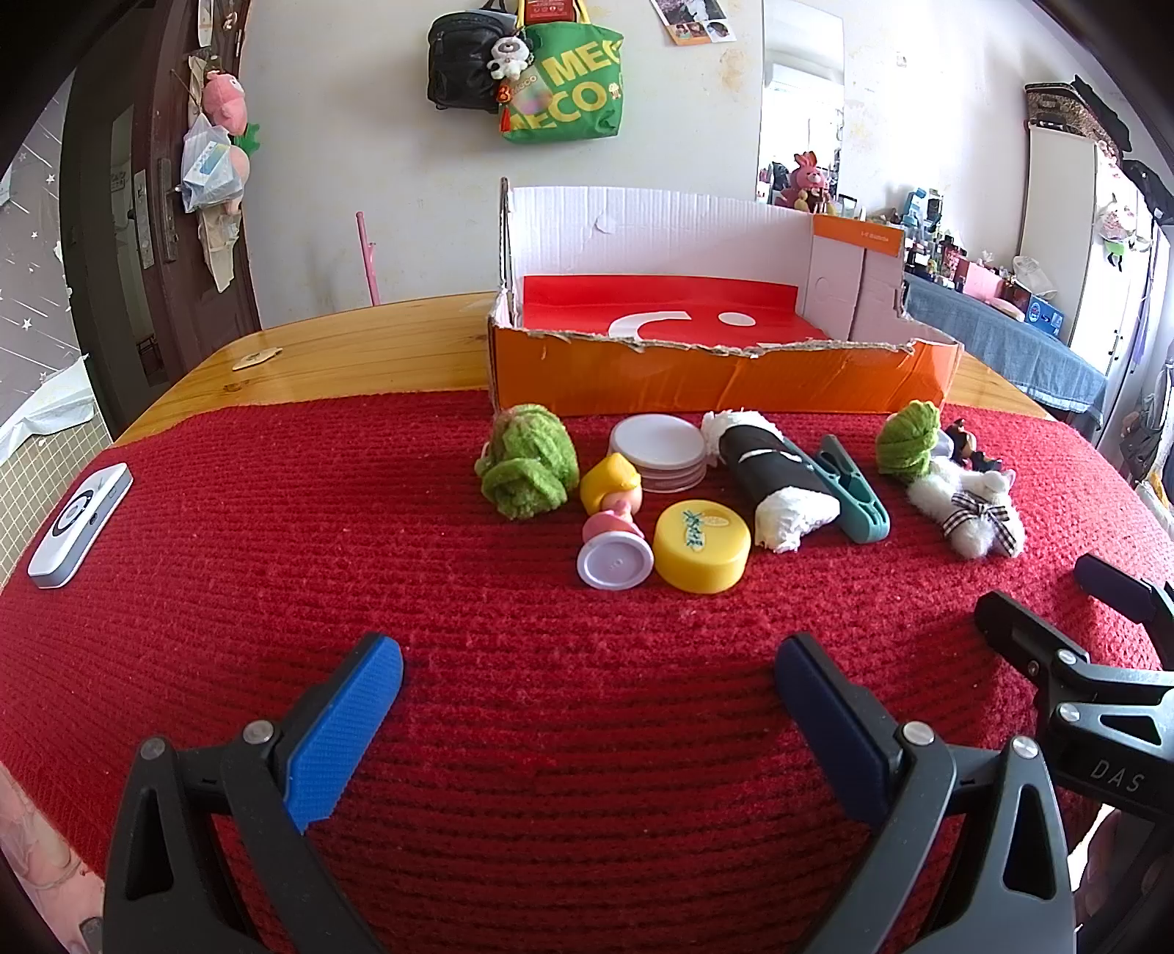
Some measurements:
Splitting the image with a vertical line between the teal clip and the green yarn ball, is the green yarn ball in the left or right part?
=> Left.
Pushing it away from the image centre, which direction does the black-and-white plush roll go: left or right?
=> Right.
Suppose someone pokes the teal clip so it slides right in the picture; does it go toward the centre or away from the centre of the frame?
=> Away from the centre.
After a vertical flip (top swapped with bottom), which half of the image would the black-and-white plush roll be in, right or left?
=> Right.
